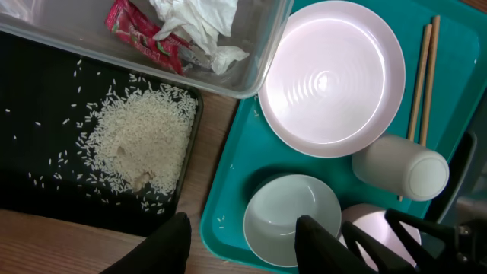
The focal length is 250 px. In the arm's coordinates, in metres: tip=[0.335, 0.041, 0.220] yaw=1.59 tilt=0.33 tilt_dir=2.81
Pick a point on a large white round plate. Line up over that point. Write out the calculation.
Large white round plate: pixel (332, 91)
Going straight down, the gripper lands at: (223, 137)
Error right in the image ≈ 0.139 m
Error up in the image ≈ 0.060 m
Image right, in the arm's axes = (cos(yaw), sin(yaw)) = (cos(1.59), sin(1.59)) = (-0.019, 1.000)
Image up, in the arm's axes = (-sin(yaw), cos(yaw)) = (-1.000, -0.019)
Move = error right × image right + error up × image up = 0.139 × (-0.019, 1.000) + 0.060 × (-1.000, -0.019) = (-0.063, 0.138) m
Goal = tip + move = (0.335, 0.041) + (-0.063, 0.138) = (0.272, 0.179) m
Length of the move = √((-0.063)² + 0.138²) = 0.152 m
Lined up before moving (within 0.02 m)? 0.152 ≥ 0.02, so no
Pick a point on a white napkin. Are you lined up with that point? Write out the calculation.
White napkin: pixel (198, 19)
Going straight down, the gripper lands at: (223, 137)
Error right in the image ≈ -0.027 m
Error up in the image ≈ 0.129 m
Image right, in the arm's axes = (cos(yaw), sin(yaw)) = (cos(1.59), sin(1.59)) = (-0.019, 1.000)
Image up, in the arm's axes = (-sin(yaw), cos(yaw)) = (-1.000, -0.019)
Move = error right × image right + error up × image up = -0.027 × (-0.019, 1.000) + 0.129 × (-1.000, -0.019) = (-0.128, -0.029) m
Goal = tip + move = (0.335, 0.041) + (-0.128, -0.029) = (0.207, 0.012) m
Length of the move = √((-0.128)² + (-0.029)²) = 0.131 m
Lined up (within 0.02 m)? 0.131 ≥ 0.02, so no
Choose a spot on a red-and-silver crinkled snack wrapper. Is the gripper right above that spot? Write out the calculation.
Red-and-silver crinkled snack wrapper: pixel (127, 23)
Going straight down, the gripper lands at: (223, 137)
Error right in the image ≈ -0.096 m
Error up in the image ≈ 0.122 m
Image right, in the arm's axes = (cos(yaw), sin(yaw)) = (cos(1.59), sin(1.59)) = (-0.019, 1.000)
Image up, in the arm's axes = (-sin(yaw), cos(yaw)) = (-1.000, -0.019)
Move = error right × image right + error up × image up = -0.096 × (-0.019, 1.000) + 0.122 × (-1.000, -0.019) = (-0.120, -0.098) m
Goal = tip + move = (0.335, 0.041) + (-0.120, -0.098) = (0.215, -0.057) m
Length of the move = √((-0.120)² + (-0.098)²) = 0.155 m
Lined up (within 0.02 m)? 0.155 ≥ 0.02, so no
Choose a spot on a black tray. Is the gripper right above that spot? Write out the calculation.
Black tray: pixel (39, 84)
Going straight down, the gripper lands at: (223, 137)
Error right in the image ≈ -0.212 m
Error up in the image ≈ 0.063 m
Image right, in the arm's axes = (cos(yaw), sin(yaw)) = (cos(1.59), sin(1.59)) = (-0.019, 1.000)
Image up, in the arm's axes = (-sin(yaw), cos(yaw)) = (-1.000, -0.019)
Move = error right × image right + error up × image up = -0.212 × (-0.019, 1.000) + 0.063 × (-1.000, -0.019) = (-0.059, -0.213) m
Goal = tip + move = (0.335, 0.041) + (-0.059, -0.213) = (0.276, -0.172) m
Length of the move = √((-0.059)² + (-0.213)²) = 0.221 m
Lined up (within 0.02 m)? 0.221 ≥ 0.02, so no
